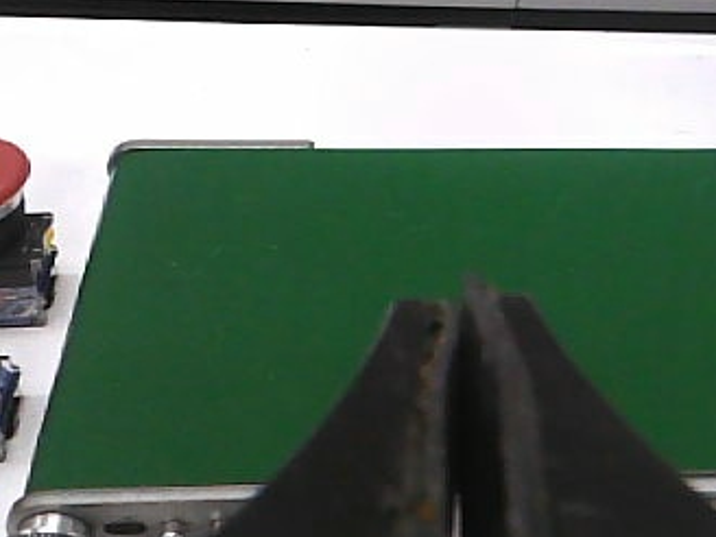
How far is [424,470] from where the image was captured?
83 mm

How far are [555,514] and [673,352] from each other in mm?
301

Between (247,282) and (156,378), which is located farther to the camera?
(247,282)

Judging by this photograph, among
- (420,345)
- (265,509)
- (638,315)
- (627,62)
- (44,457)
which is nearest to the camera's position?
(265,509)

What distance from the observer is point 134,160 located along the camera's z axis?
0.428 m

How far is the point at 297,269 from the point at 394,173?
61mm

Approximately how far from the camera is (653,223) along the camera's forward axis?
0.403 m

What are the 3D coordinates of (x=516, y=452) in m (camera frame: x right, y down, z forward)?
(0.013, 0.015, 0.087)

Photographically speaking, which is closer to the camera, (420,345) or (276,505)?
(276,505)

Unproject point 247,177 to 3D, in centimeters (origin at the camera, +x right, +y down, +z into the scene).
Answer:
(-4.3, -3.5, 42.1)

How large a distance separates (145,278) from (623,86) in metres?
0.306

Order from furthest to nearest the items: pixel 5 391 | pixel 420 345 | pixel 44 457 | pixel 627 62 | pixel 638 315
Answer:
pixel 627 62, pixel 5 391, pixel 638 315, pixel 44 457, pixel 420 345

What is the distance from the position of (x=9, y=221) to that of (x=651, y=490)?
38.3cm

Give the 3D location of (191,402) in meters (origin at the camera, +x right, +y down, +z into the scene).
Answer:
(-0.052, 0.041, 0.351)

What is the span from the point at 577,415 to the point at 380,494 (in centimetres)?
2.1

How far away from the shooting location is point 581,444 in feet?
0.285

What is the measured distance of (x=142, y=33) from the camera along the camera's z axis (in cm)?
60.4

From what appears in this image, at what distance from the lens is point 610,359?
36.1 cm

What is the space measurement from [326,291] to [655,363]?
0.379 ft

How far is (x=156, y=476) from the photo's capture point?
33.4 centimetres

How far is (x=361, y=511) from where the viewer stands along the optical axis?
7.7 centimetres

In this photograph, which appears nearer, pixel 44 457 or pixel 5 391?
pixel 44 457

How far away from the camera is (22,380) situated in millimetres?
446
